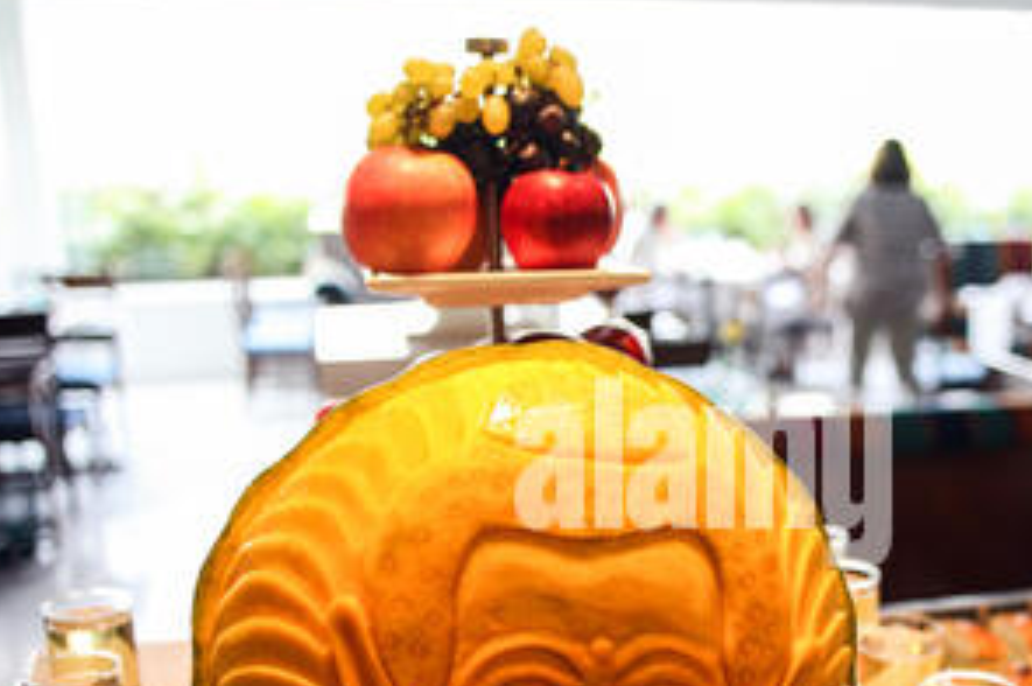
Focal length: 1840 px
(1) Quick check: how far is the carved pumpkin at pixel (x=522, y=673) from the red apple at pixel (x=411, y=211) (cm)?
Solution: 30.2 cm
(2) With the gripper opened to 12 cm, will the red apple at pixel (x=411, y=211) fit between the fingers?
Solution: yes
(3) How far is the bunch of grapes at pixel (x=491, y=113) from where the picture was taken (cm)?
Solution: 94.8 cm
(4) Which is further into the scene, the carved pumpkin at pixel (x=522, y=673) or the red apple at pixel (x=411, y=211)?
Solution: the red apple
